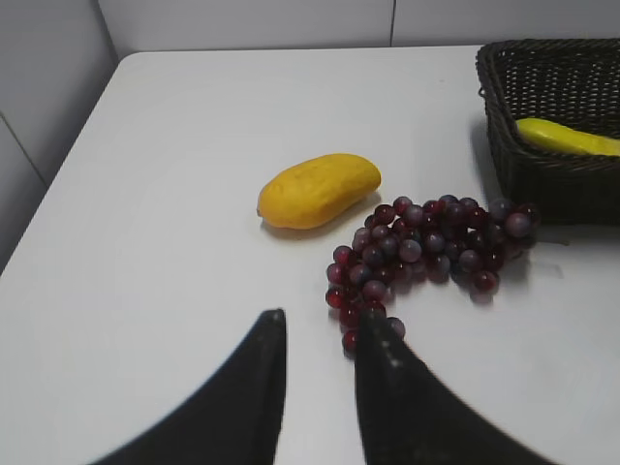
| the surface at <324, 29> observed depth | 67 centimetres |
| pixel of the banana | <567, 139> |
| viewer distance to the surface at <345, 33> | 68 centimetres |
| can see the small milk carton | nope |
